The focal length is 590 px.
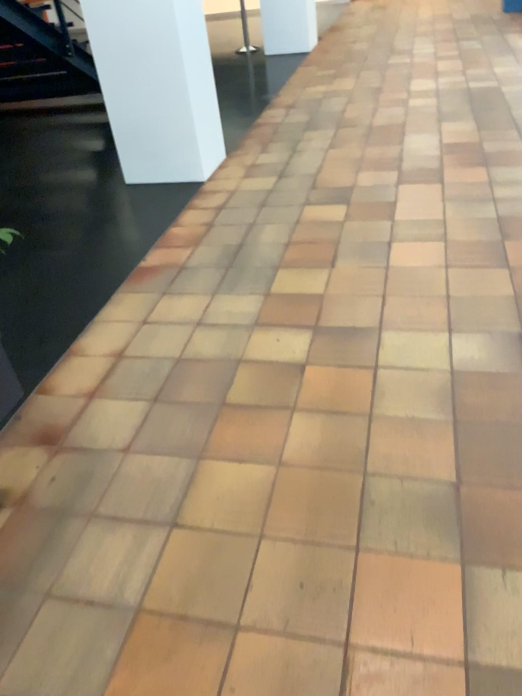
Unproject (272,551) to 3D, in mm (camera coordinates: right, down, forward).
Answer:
(31, 543, 1503)

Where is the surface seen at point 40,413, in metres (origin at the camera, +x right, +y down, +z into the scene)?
(-0.78, 0.26, 2.08)

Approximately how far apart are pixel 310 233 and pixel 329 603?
2.04m

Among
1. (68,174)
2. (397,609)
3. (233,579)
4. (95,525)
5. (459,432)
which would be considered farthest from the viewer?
(68,174)

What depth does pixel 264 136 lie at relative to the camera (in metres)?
4.66

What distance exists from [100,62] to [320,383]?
270 centimetres

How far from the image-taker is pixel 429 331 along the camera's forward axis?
2.21 m

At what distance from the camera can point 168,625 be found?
1.37 meters

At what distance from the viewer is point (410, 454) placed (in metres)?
1.73

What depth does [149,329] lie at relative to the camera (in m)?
2.45

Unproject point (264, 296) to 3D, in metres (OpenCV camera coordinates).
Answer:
(0.02, -0.19, 2.57)

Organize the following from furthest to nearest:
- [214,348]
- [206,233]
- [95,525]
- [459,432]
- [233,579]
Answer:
[206,233]
[214,348]
[459,432]
[95,525]
[233,579]

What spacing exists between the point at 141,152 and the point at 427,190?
6.11ft

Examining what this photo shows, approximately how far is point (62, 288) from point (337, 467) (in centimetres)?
178

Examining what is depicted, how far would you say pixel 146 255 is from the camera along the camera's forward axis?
10.0 feet

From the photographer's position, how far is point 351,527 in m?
1.54

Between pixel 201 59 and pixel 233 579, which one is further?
pixel 201 59

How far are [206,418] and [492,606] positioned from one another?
3.29 feet

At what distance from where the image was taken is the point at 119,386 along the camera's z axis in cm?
216

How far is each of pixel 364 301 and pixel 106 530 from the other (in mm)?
1371

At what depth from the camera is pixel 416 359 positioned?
6.84ft

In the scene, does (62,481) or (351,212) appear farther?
(351,212)

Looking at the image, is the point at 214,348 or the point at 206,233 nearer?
the point at 214,348
